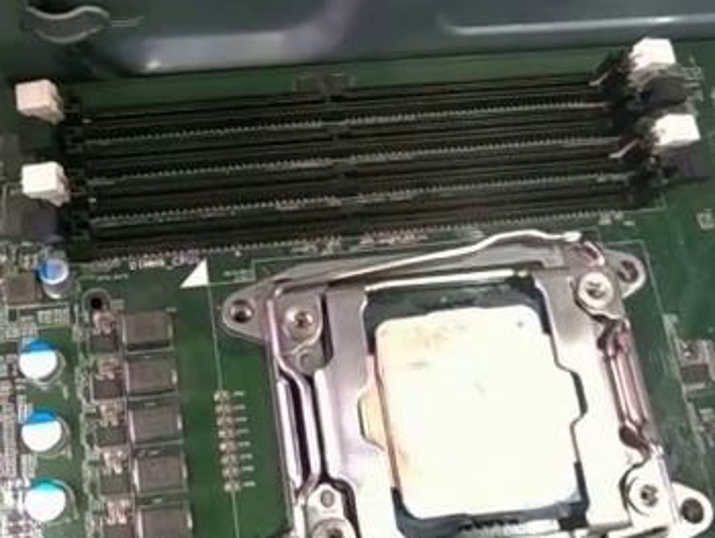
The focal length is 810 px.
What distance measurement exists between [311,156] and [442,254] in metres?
0.039

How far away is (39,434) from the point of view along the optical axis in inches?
6.23

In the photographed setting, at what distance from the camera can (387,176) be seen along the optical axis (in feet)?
0.648

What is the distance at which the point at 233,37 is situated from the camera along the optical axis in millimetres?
198

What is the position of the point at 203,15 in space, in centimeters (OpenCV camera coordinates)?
(-3.6, -6.0, 18.8)

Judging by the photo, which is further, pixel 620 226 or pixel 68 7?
pixel 620 226

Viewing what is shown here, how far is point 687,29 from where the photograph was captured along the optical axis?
0.750 ft

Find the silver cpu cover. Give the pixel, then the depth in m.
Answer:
[444,264], 0.195 m

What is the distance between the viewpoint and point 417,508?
0.171 meters

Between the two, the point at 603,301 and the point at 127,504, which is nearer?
the point at 127,504

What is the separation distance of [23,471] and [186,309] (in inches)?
1.94

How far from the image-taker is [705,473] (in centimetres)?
19.5

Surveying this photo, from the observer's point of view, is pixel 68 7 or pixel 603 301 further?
pixel 603 301

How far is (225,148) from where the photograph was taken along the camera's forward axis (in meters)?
0.191

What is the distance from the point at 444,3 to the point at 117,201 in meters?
0.090

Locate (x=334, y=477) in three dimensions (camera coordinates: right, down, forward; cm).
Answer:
(-0.5, 4.4, 17.1)

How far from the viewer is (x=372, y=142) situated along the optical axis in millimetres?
199

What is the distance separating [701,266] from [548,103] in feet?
0.181
